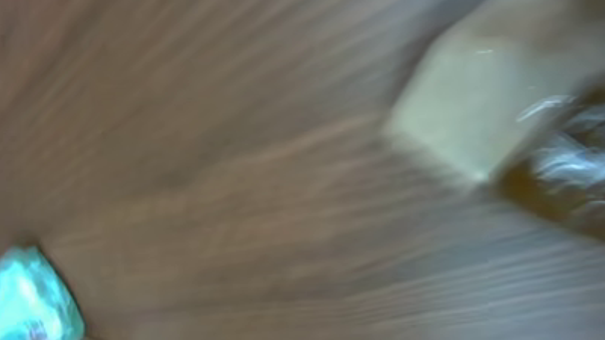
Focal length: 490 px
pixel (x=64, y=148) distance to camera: 29.8 cm
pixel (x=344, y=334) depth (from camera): 27.2 cm
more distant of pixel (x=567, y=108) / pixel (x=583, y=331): Pixel (x=583, y=331)
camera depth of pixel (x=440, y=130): 20.5 cm
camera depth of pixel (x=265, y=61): 22.3 cm
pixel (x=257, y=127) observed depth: 23.8 cm
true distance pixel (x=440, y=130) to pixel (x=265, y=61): 8.2 cm
